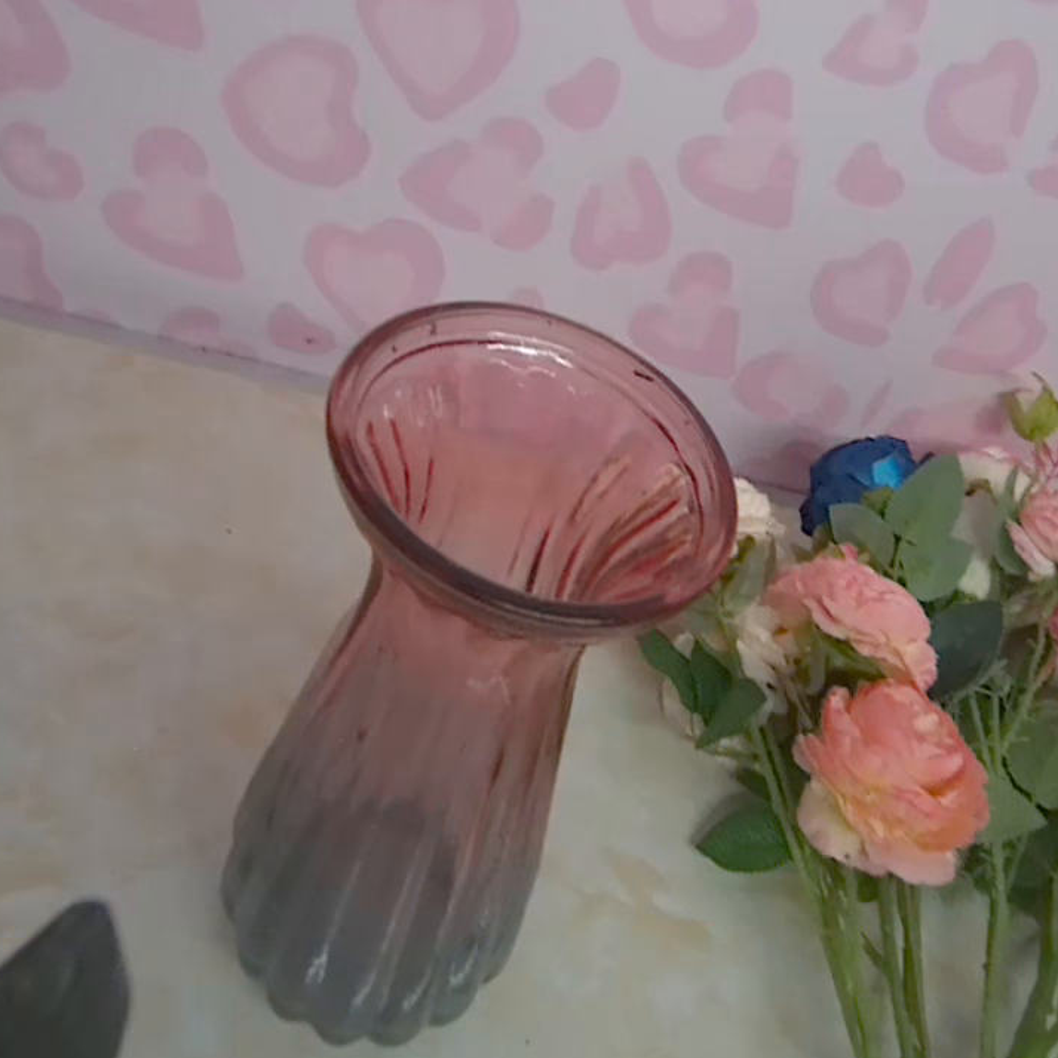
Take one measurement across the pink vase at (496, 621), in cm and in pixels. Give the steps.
Real size ≈ 21.9 cm
Edges: (405, 1039), (563, 320)
Size in pixels = √((563 - 405)² + (1039 - 320)²) = 736 px
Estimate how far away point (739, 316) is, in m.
0.565
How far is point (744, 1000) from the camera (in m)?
0.380
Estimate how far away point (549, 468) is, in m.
0.268
